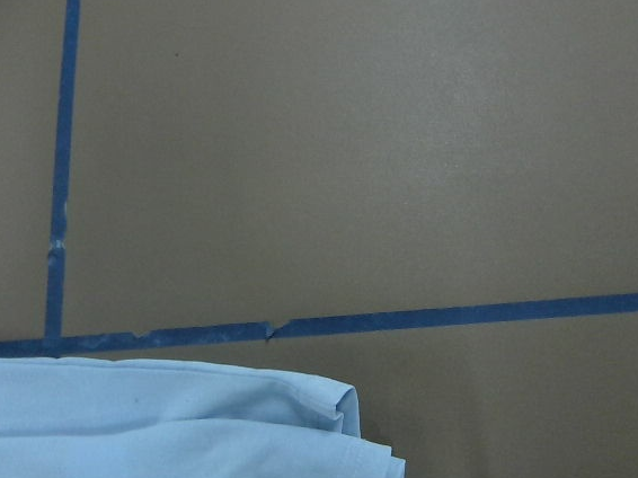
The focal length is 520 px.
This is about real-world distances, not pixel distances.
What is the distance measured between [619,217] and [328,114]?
0.181 meters

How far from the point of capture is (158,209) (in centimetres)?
31.9

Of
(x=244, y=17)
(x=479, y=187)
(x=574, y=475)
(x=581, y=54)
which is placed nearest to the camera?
(x=574, y=475)

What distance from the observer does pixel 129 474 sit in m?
0.273

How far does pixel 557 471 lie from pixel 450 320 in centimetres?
9.2

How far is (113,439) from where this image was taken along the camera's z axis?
0.914 ft

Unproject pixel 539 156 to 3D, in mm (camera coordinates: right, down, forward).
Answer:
(132, -49, 312)

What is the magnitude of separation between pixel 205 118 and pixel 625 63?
10.44 inches

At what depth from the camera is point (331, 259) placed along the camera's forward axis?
0.992 feet

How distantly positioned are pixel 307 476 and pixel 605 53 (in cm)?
30.8

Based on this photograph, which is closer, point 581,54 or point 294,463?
point 294,463

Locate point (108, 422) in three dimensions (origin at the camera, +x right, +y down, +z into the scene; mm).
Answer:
(-115, 100, 283)

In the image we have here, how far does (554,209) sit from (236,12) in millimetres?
242

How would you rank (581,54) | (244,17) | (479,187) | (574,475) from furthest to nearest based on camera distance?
(244,17) → (581,54) → (479,187) → (574,475)

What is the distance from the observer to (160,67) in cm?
34.8

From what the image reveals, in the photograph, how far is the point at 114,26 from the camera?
36.0 cm

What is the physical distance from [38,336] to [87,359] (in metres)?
0.035

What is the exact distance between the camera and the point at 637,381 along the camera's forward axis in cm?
27.2

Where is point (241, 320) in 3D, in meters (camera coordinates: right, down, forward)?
(-0.044, 0.047, 0.296)

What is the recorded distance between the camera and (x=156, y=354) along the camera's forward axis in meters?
0.294

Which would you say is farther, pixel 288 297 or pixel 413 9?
pixel 413 9

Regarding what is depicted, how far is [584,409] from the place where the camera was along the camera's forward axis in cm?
27.0

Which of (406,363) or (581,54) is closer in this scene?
(406,363)
